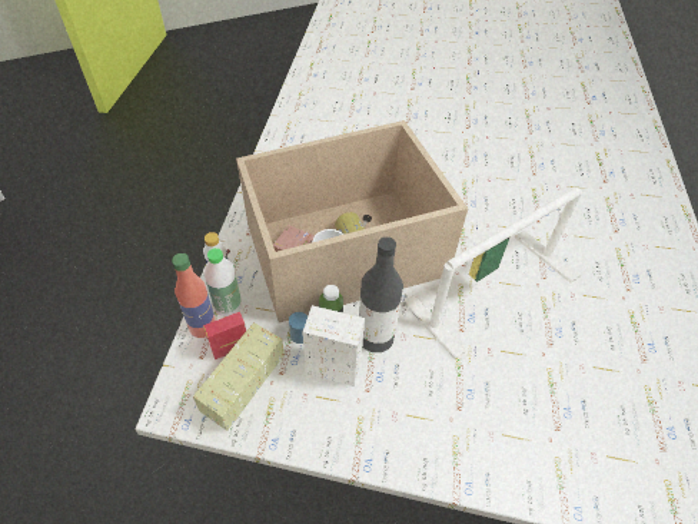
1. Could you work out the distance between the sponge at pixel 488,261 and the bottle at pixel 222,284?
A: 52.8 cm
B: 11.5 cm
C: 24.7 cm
A
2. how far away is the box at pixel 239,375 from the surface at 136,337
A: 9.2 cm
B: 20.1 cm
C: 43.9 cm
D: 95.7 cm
D
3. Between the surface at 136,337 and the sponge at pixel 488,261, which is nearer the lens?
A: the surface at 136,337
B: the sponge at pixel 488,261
B
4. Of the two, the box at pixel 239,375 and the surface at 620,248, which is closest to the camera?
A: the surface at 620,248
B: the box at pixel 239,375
B
